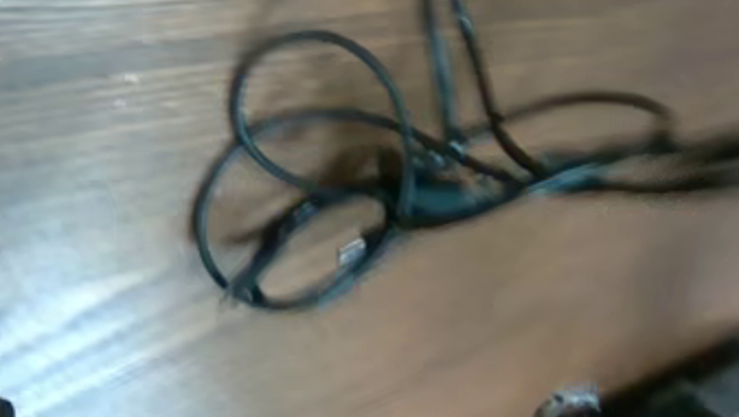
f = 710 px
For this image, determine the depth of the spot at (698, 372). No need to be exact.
~22 in
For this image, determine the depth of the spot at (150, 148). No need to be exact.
~11 in
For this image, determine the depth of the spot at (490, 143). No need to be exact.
~15 in
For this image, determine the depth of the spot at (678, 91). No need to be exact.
~18 in
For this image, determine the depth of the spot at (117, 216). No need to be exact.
~11 in
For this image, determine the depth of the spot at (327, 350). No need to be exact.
~14 in
